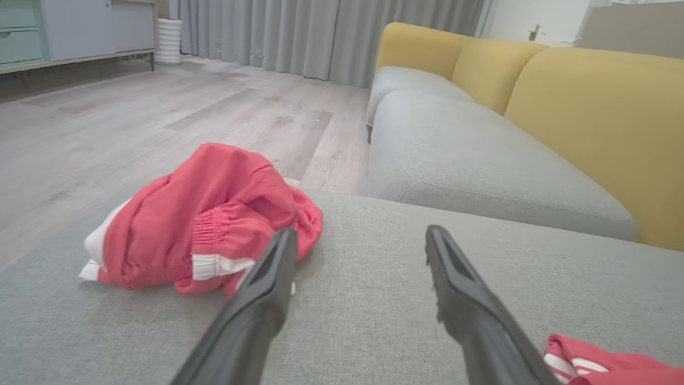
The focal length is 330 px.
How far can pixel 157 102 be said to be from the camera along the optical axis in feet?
6.601

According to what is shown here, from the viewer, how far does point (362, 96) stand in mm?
3244

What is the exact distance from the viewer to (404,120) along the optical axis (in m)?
1.062

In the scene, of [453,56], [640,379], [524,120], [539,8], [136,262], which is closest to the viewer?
[640,379]

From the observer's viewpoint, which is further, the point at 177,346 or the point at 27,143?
the point at 27,143

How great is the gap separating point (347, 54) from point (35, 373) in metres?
3.824

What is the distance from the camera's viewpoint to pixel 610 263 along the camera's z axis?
393mm

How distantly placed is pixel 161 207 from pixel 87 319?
9.6 centimetres

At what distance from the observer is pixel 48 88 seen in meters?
1.947

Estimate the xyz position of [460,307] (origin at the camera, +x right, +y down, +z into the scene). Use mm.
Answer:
(28, 27, 75)

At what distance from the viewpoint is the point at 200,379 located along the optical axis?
0.190 feet

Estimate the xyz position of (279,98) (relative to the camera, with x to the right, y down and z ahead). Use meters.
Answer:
(-0.476, -0.723, 2.615)

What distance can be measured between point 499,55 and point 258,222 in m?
1.952

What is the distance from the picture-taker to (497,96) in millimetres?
1689

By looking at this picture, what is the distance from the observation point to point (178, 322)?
24.3cm

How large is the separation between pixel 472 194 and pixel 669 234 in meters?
0.443

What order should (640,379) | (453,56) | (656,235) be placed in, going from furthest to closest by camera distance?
(453,56) > (656,235) > (640,379)

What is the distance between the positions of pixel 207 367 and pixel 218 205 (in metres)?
0.214

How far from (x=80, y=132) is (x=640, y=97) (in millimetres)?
1995

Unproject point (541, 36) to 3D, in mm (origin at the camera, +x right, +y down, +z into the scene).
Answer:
(1231, -966, 2001)

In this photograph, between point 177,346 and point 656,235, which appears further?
point 656,235

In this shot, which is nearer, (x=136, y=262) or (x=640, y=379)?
(x=640, y=379)

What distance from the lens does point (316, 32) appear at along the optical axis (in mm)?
3594
